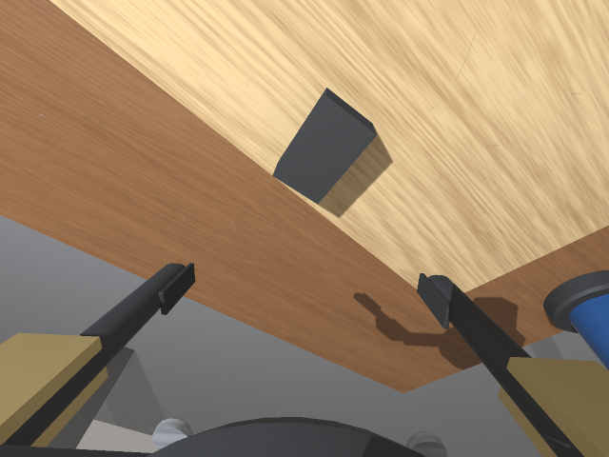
[request] how far left or right do the fingers have to go to be in line with the spot at (x=338, y=25)
Give it in centimetres. Reply in plain English.
[reply] Estimate: 2 centimetres right.
[request] Could you estimate how far the block at (x=324, y=147) is from the camera? Give it in centimetres. Reply in plain English.
[reply] The block at (x=324, y=147) sits about 20 centimetres away.
[request] What move in the plane at right angles to the fingers makes the tool tip face the block at (x=324, y=147) head-on? Give it in centimetres. Reply in plain English.
[reply] Correction is 1 centimetre right and 6 centimetres up.
